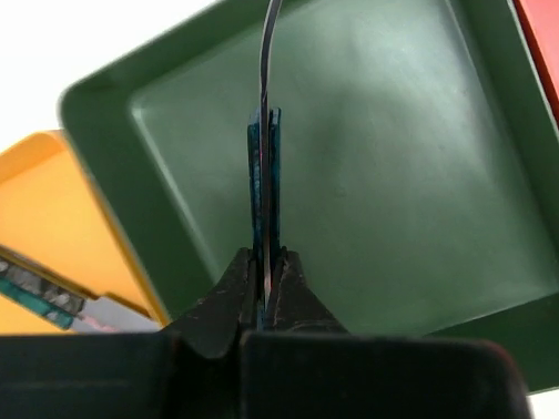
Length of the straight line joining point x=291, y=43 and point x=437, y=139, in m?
0.088 meters
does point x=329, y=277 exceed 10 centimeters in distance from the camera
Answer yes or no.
yes
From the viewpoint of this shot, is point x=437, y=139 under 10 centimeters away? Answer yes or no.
no
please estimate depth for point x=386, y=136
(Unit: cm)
22.2 centimeters
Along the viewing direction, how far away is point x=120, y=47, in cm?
23.9 centimeters
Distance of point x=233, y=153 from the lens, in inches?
9.4 inches
